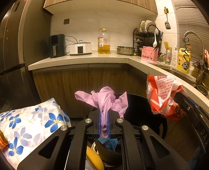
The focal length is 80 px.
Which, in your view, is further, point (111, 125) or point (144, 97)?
point (144, 97)

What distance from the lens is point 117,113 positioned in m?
0.091

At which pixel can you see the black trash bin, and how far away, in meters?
[147, 111], 0.260 meters

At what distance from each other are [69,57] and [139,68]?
0.616 metres

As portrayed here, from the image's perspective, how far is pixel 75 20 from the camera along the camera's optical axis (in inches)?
33.42

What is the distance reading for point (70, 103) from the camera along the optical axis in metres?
0.797

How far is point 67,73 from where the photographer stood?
65.4cm

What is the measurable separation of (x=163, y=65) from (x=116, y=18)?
979mm

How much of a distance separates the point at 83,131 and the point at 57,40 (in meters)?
1.085

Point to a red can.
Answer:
[3,139]

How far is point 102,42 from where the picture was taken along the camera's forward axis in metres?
0.872

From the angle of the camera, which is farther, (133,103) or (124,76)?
(124,76)

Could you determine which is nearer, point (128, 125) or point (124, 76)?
point (128, 125)

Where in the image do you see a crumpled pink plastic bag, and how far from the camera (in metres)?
(104, 103), 0.112 metres

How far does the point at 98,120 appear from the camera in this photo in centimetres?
8.3

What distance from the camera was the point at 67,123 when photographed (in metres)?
0.312

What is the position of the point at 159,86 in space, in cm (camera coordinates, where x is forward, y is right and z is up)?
(11.9, 9.8, -0.2)

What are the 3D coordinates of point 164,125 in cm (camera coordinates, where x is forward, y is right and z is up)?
(16.0, 17.3, -11.3)

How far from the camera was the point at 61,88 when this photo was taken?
708mm

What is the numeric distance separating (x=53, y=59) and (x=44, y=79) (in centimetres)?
22.3

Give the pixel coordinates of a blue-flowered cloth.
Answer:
[32, 125]

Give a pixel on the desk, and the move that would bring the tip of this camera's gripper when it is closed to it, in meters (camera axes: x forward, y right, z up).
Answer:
(81, 59), offset (0.477, -0.185, 0.250)
